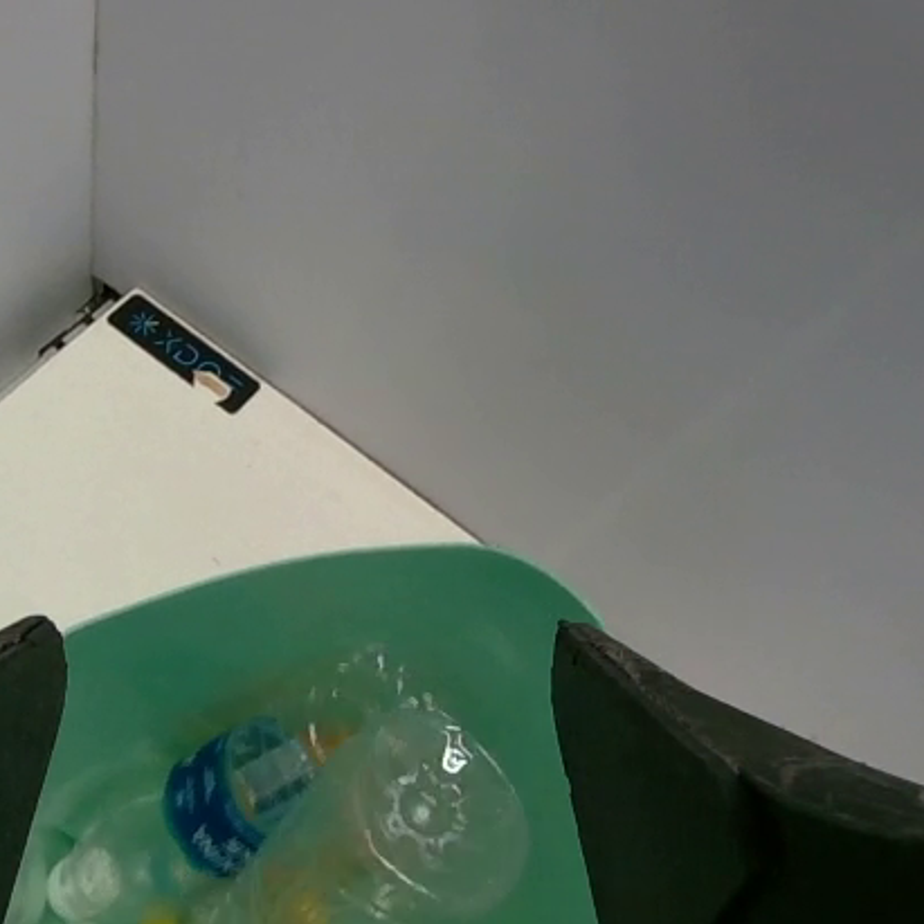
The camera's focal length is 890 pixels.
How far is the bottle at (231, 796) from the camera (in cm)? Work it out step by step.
Actual size ≈ 4.6 cm
Edges: (202, 748), (260, 844)
Size in the image = √((260 - 202)² + (844 - 748)²) = 112 px
Distance from the camera = focal length × actual size / size in the image = 890 × 4.6 / 112 = 36.6 cm
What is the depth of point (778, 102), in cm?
31.7
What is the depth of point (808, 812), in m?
0.068
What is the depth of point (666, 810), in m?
0.096
